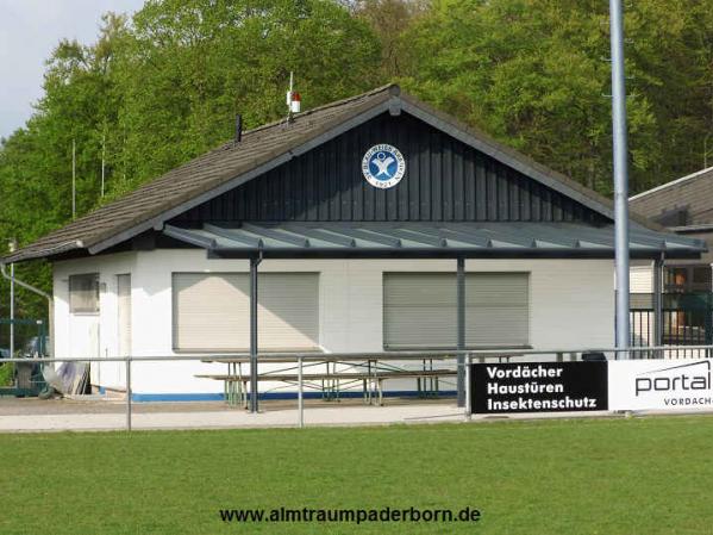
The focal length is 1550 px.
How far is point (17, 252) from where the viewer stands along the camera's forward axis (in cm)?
3716

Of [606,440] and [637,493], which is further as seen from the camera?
[606,440]

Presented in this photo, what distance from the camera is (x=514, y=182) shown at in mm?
29968

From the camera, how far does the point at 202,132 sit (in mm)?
55471

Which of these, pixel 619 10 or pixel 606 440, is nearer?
pixel 606 440

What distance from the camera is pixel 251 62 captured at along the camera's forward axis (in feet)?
183

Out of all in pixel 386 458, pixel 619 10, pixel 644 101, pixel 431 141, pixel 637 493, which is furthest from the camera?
pixel 644 101

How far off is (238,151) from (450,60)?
30.3 metres

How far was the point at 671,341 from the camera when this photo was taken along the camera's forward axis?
3568 cm

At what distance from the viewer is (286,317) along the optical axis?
28.9 metres

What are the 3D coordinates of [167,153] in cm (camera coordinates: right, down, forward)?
(-695, -419, 5682)

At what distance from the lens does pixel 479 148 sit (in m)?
29.1

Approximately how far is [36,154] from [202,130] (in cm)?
2652

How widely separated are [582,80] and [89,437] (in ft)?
132

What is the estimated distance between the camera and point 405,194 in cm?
2934

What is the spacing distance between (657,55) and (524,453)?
48604 mm

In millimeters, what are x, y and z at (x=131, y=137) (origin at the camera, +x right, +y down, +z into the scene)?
(-8645, -4986, 59472)

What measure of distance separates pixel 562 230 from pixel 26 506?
56.4 ft

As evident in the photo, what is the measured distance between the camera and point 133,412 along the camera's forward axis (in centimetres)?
2510

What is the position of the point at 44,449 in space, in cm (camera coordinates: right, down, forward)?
(-384, 224, 1903)

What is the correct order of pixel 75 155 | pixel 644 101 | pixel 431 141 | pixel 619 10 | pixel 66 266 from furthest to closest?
pixel 75 155 > pixel 644 101 > pixel 66 266 > pixel 431 141 > pixel 619 10

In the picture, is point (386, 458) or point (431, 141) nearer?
point (386, 458)

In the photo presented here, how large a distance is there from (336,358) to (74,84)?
187 feet
